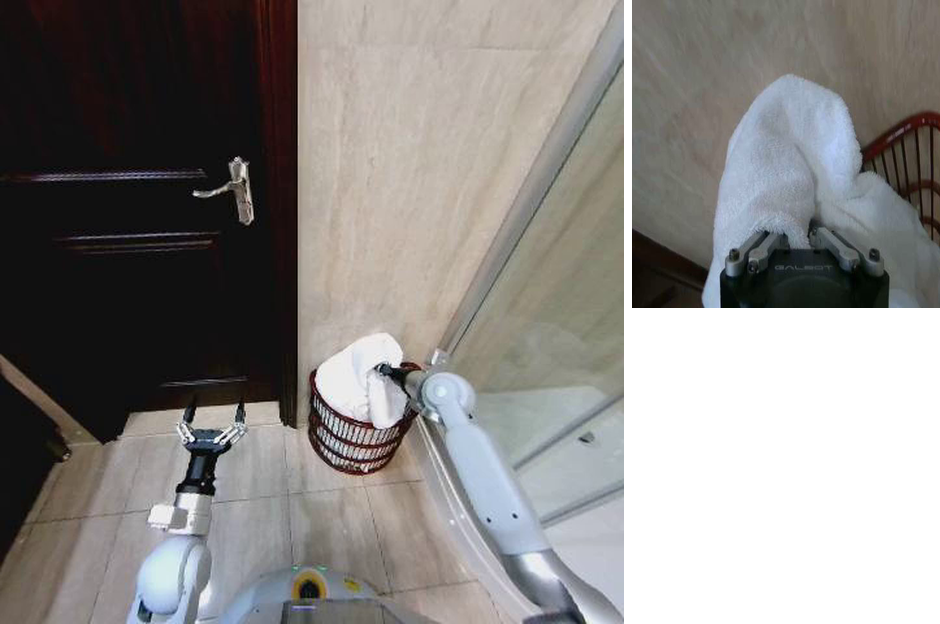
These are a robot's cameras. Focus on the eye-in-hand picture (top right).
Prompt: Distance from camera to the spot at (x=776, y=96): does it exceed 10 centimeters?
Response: yes

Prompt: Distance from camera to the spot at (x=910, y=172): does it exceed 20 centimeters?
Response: yes

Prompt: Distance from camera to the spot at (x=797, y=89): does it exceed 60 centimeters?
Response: no

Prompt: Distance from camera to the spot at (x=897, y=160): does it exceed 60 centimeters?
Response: no

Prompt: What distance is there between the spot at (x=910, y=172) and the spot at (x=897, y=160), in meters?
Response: 0.042 meters

